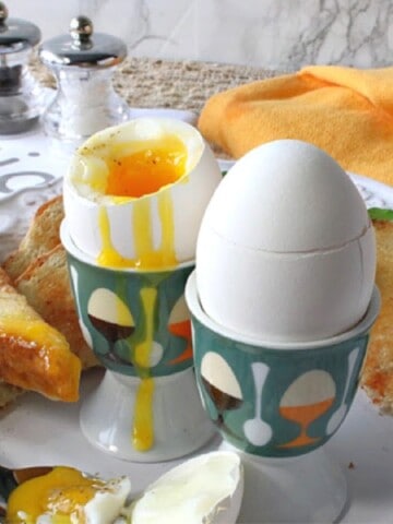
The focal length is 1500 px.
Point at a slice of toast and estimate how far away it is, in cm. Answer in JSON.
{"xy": [49, 276], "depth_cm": 47.5}
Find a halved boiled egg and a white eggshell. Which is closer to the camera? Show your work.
Halved boiled egg: at (140, 193), depth ≈ 43.1 cm
White eggshell: at (286, 248), depth ≈ 37.6 cm
Depths: 37.6 < 43.1
Closer: white eggshell
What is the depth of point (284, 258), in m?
0.376
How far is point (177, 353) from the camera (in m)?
0.433
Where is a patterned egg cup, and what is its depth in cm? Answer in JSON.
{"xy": [138, 359], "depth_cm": 43.3}
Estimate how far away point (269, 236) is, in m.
0.377
